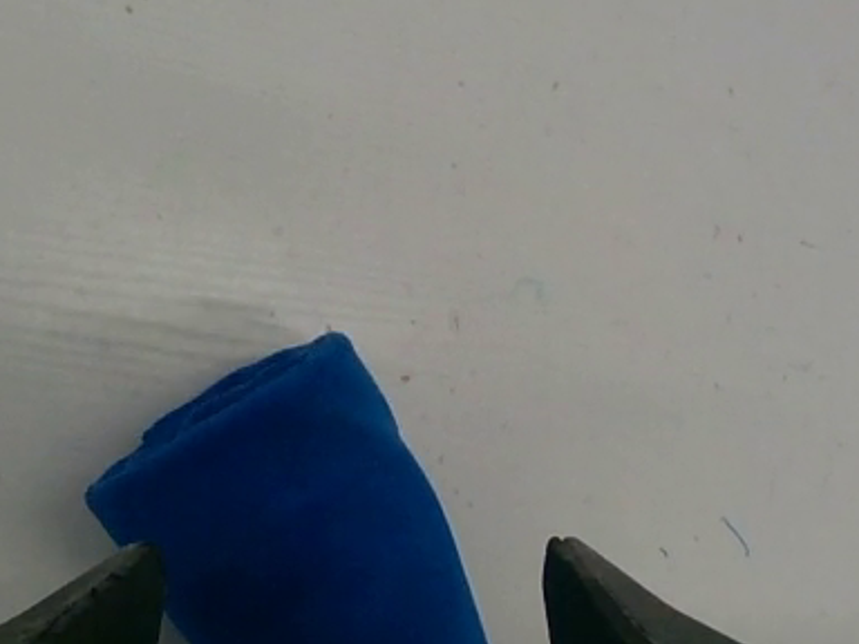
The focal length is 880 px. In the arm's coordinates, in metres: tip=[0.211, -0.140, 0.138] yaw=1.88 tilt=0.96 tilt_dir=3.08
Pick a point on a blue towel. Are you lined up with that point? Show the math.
Blue towel: at (316, 586)
Spot straight below the gripper: (223, 515)
Gap right in the picture ≈ 0.020 m
Gap up in the picture ≈ -0.018 m
Picture right, in the arm's axes = (cos(yaw), sin(yaw)) = (cos(1.88), sin(1.88)) = (-0.304, 0.953)
Picture up, in the arm's axes = (-sin(yaw), cos(yaw)) = (-0.953, -0.304)
Move = gap right × picture right + gap up × picture up = 0.020 × (-0.304, 0.953) + (-0.018) × (-0.953, -0.304) = (0.011, 0.025) m
New position = tip + move = (0.211, -0.140) + (0.011, 0.025) = (0.222, -0.115) m
Distance to move = √(0.011² + 0.025²) = 0.027 m
Lined up (within 0.02 m)? 0.027 ≥ 0.02, so no
